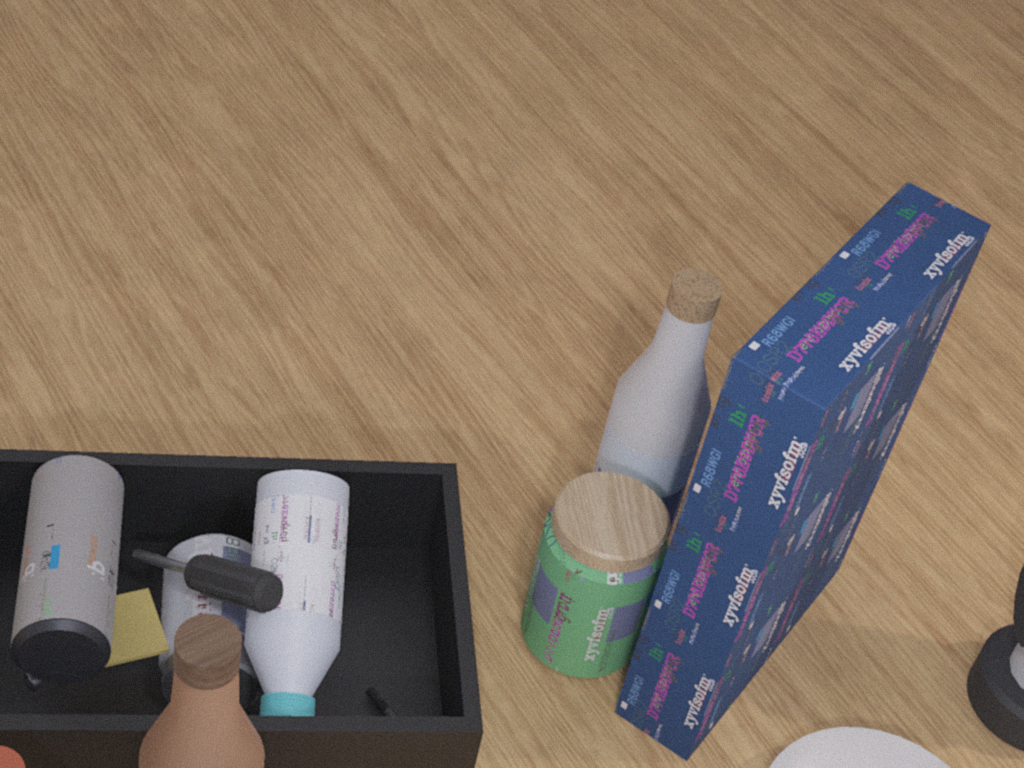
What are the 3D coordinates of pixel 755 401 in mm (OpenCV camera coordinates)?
(121, 9, 867)

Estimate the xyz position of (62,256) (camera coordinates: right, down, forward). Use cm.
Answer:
(-33.2, -9.4, 128.8)

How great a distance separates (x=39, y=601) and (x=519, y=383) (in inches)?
17.12

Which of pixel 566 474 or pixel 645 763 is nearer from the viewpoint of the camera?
pixel 645 763

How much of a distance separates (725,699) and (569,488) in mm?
161

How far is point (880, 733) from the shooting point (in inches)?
41.99

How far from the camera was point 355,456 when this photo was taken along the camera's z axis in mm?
1190

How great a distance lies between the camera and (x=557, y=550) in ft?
3.36

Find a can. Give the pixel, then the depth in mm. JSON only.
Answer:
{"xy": [69, 570], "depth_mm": 953}

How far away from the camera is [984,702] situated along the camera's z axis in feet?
3.60

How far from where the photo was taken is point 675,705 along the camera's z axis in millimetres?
1031

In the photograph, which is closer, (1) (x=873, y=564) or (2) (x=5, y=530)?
(2) (x=5, y=530)

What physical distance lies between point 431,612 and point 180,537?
0.17 metres

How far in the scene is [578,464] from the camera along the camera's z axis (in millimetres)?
1217

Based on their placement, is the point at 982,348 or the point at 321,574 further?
the point at 982,348

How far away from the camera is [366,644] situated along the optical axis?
1076 millimetres

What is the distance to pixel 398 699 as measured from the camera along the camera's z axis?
105.0 centimetres

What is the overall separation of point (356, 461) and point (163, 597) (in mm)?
145

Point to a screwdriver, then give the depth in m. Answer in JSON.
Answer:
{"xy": [224, 580], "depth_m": 0.973}
